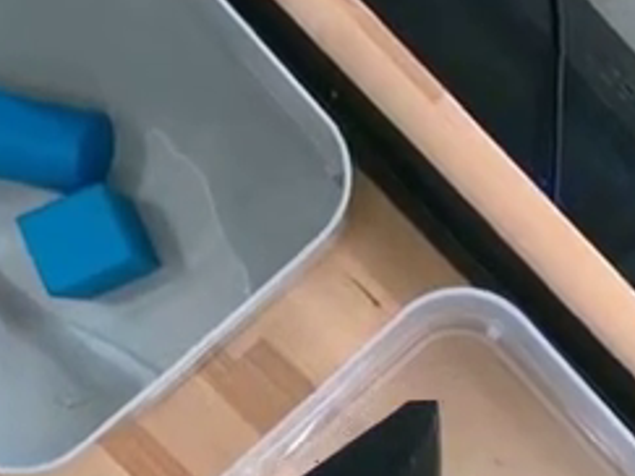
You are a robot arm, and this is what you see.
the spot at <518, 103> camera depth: 27 inches.
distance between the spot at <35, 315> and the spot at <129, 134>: 3 inches.
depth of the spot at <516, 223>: 13 inches.
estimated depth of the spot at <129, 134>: 14 inches.
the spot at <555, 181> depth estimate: 26 inches.
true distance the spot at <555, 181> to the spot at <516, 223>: 14 inches.
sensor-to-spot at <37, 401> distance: 12 inches.
